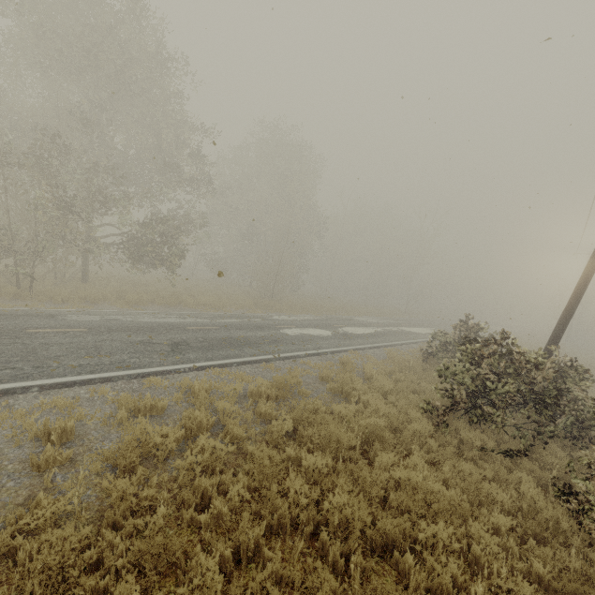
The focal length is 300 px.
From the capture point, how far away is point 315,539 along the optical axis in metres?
4.27

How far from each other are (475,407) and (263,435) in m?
5.54

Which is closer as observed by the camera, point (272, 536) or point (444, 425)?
point (272, 536)

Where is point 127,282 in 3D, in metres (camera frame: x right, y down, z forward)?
(-12.37, -1.10, 21.84)

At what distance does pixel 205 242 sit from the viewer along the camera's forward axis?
34063 millimetres

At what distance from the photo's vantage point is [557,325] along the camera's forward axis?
9266mm

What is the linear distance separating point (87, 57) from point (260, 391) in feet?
53.5

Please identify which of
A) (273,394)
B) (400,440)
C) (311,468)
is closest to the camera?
(311,468)

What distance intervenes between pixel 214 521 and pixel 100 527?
1.41 meters

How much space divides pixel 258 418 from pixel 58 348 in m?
5.90

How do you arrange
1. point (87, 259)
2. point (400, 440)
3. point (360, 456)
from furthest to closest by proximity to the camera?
point (87, 259) > point (400, 440) > point (360, 456)

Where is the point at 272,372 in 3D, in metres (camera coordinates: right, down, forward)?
(-0.84, 2.49, 9.99)

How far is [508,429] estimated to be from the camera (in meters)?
8.20

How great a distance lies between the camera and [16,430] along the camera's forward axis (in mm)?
5070

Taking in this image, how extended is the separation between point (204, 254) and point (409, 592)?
33368 mm

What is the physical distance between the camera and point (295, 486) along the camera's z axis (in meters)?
4.43

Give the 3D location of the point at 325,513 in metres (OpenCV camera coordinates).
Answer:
(0.38, 2.96, 4.11)

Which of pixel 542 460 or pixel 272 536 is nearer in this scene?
pixel 272 536

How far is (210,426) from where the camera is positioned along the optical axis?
6.06 meters

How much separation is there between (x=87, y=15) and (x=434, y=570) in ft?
79.3

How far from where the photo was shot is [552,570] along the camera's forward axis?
4095 millimetres

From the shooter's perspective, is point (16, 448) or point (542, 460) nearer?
point (16, 448)

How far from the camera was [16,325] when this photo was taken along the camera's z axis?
362 inches
